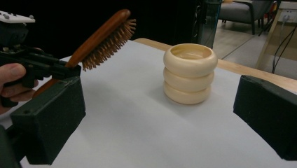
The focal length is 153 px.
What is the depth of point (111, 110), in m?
0.311
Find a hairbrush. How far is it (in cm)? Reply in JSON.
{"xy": [101, 40], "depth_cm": 23.8}
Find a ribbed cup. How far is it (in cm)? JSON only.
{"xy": [188, 72], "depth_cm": 26.7}
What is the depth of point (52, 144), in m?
0.063
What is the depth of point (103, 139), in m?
0.254
